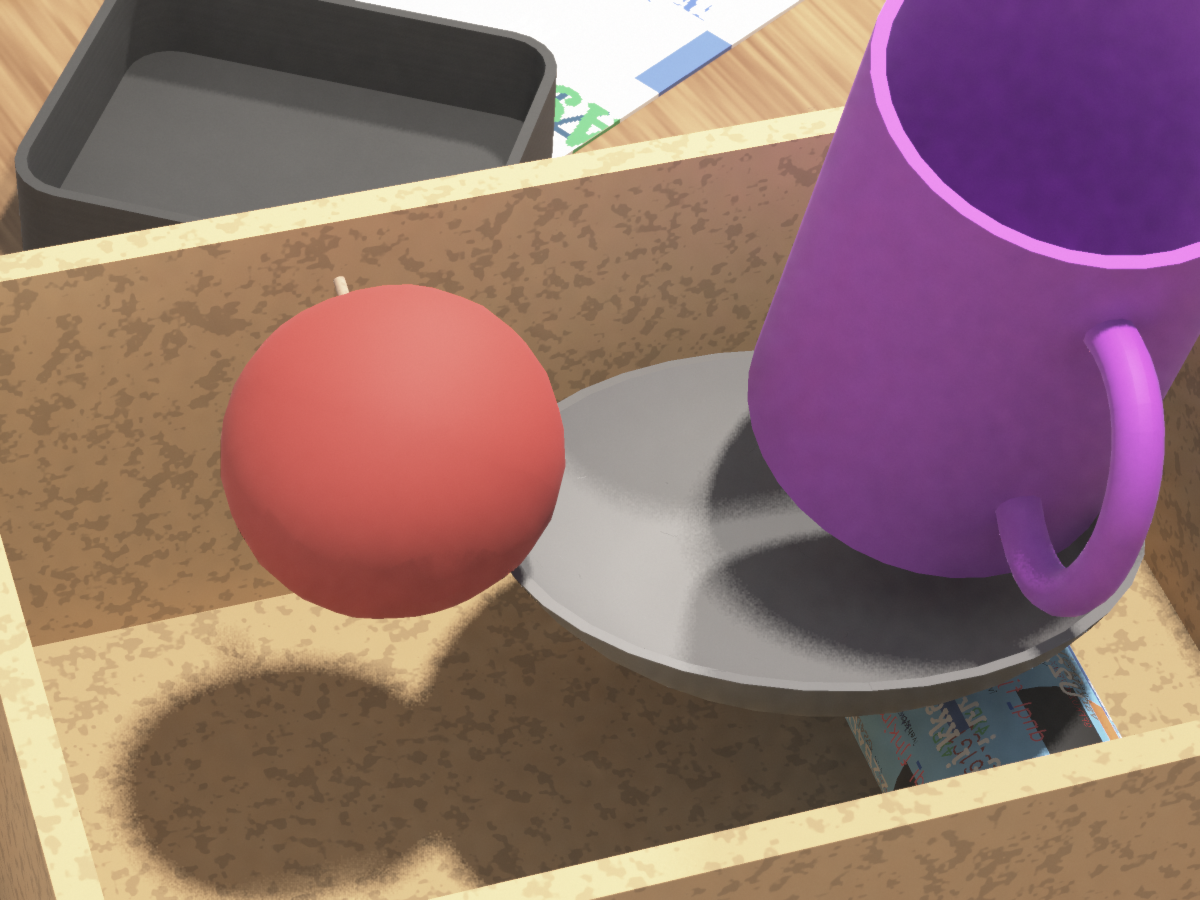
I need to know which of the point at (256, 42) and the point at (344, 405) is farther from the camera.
point at (256, 42)

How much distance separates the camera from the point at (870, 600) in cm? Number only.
74.8

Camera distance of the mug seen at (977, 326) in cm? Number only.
65.5

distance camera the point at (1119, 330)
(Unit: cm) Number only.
64.7

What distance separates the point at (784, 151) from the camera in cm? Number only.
77.4

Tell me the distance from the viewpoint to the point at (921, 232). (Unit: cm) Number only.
64.7

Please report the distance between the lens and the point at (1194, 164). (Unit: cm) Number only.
70.0

